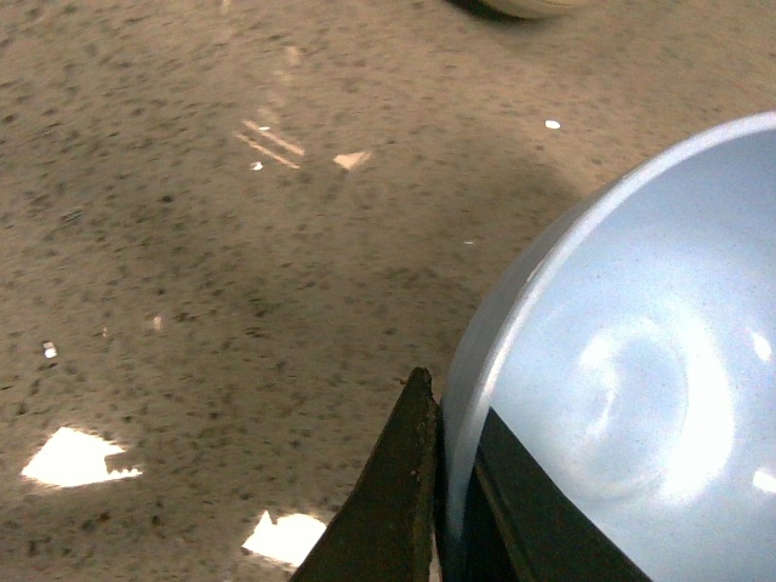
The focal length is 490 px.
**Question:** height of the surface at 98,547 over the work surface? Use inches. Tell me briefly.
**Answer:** It's 0.0 in up.

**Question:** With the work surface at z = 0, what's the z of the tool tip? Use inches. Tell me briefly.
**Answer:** The drop is 1.8 in.

